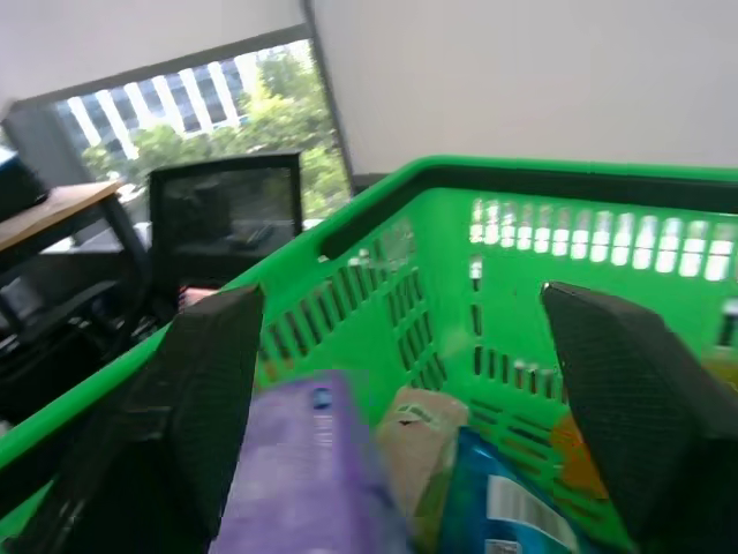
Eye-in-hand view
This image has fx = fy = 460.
Taking 70 cm as the threshold, is point <544, 210> beyond it from the camera?
=> No.
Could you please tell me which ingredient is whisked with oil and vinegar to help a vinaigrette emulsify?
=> Mustard
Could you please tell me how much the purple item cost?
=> I can't tell from the photo.
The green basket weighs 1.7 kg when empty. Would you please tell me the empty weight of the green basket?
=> The green basket weighs 1.7 kg when empty.
For the green basket at <461, 191> and point <653, 486>, whose distance to the camera is larger? Tell me briefly.
=> It would be the green basket at <461, 191>.
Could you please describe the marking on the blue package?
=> It has a white label with what looks like a barcode on it.
The lilac box at <306, 473> — depth? Tell me briefly.
=> Depth: 18.7 cm.
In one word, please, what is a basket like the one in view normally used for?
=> Storage
